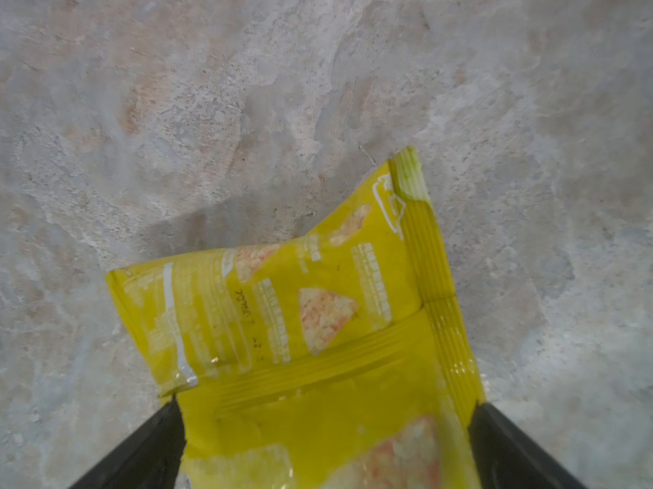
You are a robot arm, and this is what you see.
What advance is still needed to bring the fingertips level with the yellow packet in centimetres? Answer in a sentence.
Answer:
Projected onto the approach axis, the distance from the fingertips to the yellow packet comes to 2.1 centimeters.
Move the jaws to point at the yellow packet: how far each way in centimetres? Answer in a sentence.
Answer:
Along its own axes, the gripper should go toward the yellow packet by 0.7 centimeters left and 1.0 centimeters up.
